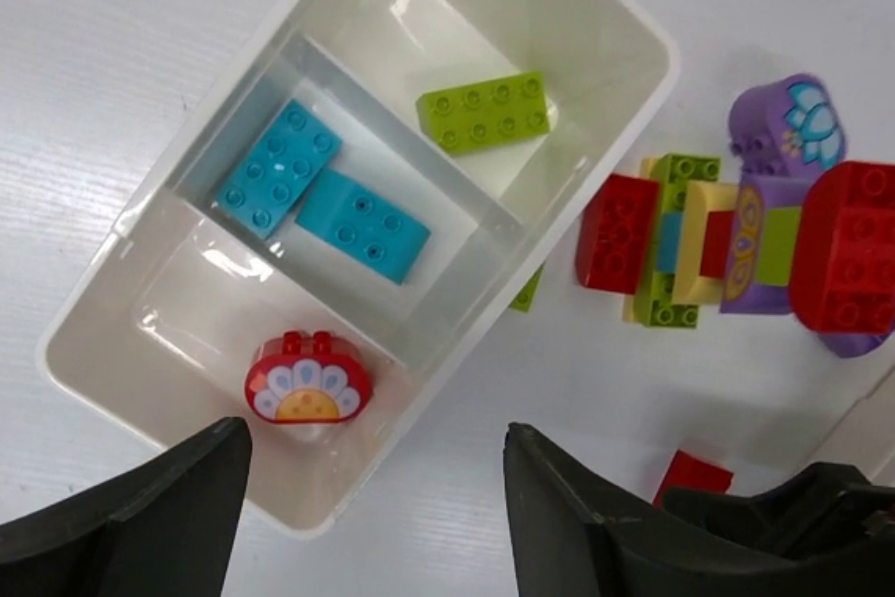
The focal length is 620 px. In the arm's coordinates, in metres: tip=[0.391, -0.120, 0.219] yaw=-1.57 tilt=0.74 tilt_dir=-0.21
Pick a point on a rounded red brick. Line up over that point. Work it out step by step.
Rounded red brick: pixel (307, 384)
Where the gripper would land: (321, 344)
Offset right in the picture ~ -0.007 m
Offset up in the picture ~ -0.020 m
Picture right, in the arm's axes = (cos(yaw), sin(yaw)) = (cos(-1.57), sin(-1.57)) = (0.001, -1.000)
Picture up, in the arm's axes = (-sin(yaw), cos(yaw)) = (1.000, 0.001)
Move = offset right * picture right + offset up * picture up = -0.007 * (0.001, -1.000) + (-0.020) * (1.000, 0.001) = (-0.020, 0.007) m
Goal = tip + move = (0.391, -0.120) + (-0.020, 0.007) = (0.371, -0.113) m
Length of the move = sqrt((-0.020)**2 + 0.007**2) = 0.021 m
Already lined up (within 0.02 m)? 0.021 >= 0.02, so no
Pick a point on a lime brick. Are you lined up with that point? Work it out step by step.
Lime brick: pixel (486, 112)
Where the gripper would land: (321, 344)
Offset right in the picture ~ 0.086 m
Offset up in the picture ~ 0.118 m
Picture right, in the arm's axes = (cos(yaw), sin(yaw)) = (cos(-1.57), sin(-1.57)) = (0.001, -1.000)
Picture up, in the arm's axes = (-sin(yaw), cos(yaw)) = (1.000, 0.001)
Move = offset right * picture right + offset up * picture up = 0.086 * (0.001, -1.000) + 0.118 * (1.000, 0.001) = (0.118, -0.086) m
Goal = tip + move = (0.391, -0.120) + (0.118, -0.086) = (0.509, -0.206) m
Length of the move = sqrt(0.118**2 + (-0.086)**2) = 0.146 m
Lined up (within 0.02 m)? 0.146 >= 0.02, so no
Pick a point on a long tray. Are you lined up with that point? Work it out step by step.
Long tray: pixel (132, 248)
Where the gripper would land: (321, 344)
Offset right in the picture ~ -0.081 m
Offset up in the picture ~ 0.047 m
Picture right, in the arm's axes = (cos(yaw), sin(yaw)) = (cos(-1.57), sin(-1.57)) = (0.001, -1.000)
Picture up, in the arm's axes = (-sin(yaw), cos(yaw)) = (1.000, 0.001)
Move = offset right * picture right + offset up * picture up = -0.081 * (0.001, -1.000) + 0.047 * (1.000, 0.001) = (0.047, 0.081) m
Goal = tip + move = (0.391, -0.120) + (0.047, 0.081) = (0.438, -0.039) m
Length of the move = sqrt(0.047**2 + 0.081**2) = 0.094 m
Lined up (within 0.02 m)? 0.094 >= 0.02, so no
